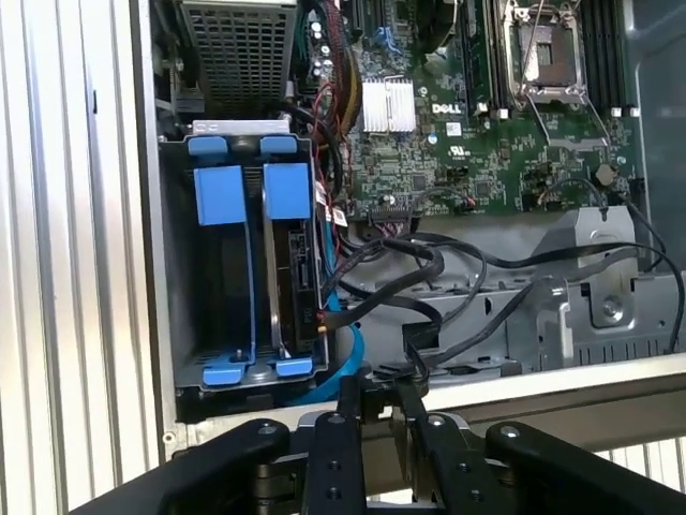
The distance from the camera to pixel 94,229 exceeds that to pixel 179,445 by 0.149 m.
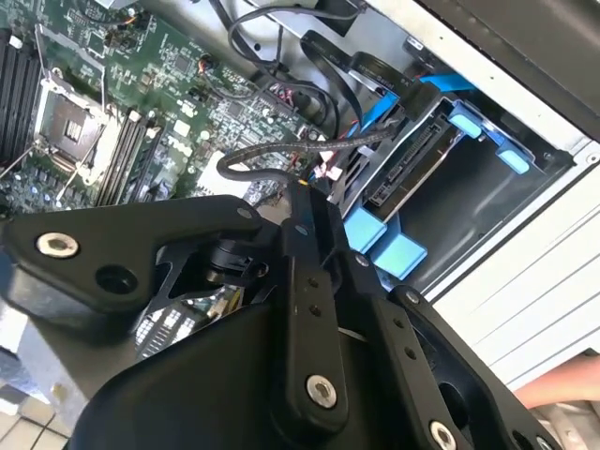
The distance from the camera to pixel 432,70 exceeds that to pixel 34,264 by 0.122 m.
